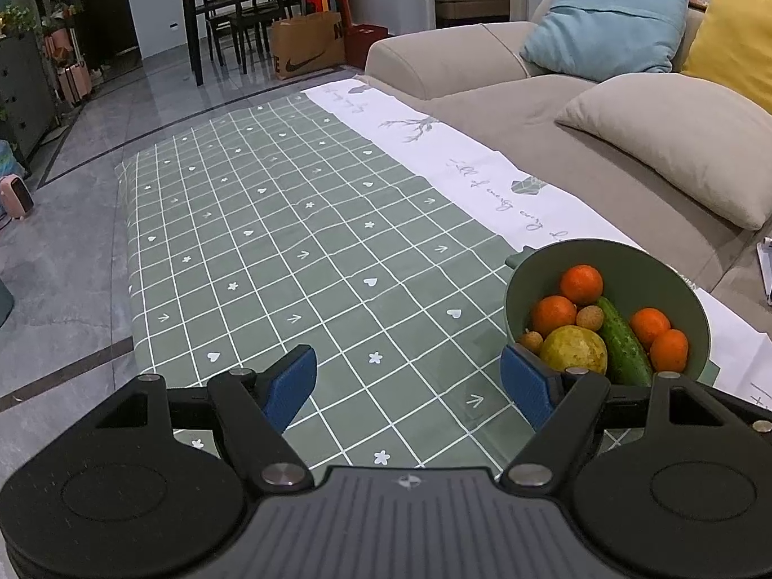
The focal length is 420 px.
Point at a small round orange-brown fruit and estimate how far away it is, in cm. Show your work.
Location: (554, 312)
Edge pixels: (531, 324), (573, 304)
Span in pixels = sqrt((573 - 531)^2 + (324 - 304)^2) = 47 px
Actual span ≈ 4.5 cm
Depth = focal length * actual span / span in pixels = 420 * 4.5 / 47 = 40.2 cm
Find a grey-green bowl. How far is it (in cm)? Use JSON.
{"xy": [638, 281], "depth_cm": 38.7}
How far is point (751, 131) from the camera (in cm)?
55.5
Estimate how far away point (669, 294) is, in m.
0.359
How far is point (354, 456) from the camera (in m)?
0.327
